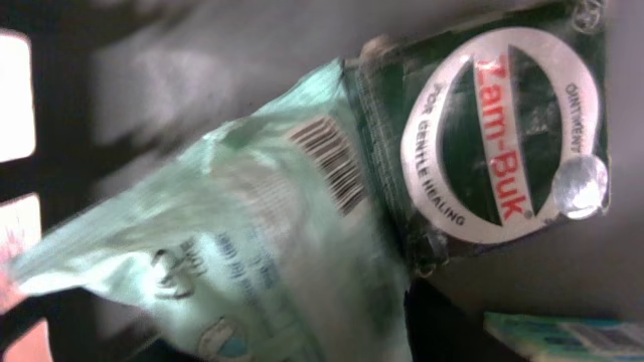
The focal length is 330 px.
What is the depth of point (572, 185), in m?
0.092
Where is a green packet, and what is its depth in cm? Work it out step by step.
Pixel: (479, 102)
Opposite edges: (369, 169), (604, 107)
Size in the image = √((604 − 369)² + (169 − 107)²) = 243 px
True size ≈ 6.7 cm
Depth = focal length × true size / size in the image = 330 × 6.7 / 243 = 9.1 cm
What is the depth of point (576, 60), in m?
0.085
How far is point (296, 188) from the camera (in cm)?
7.3
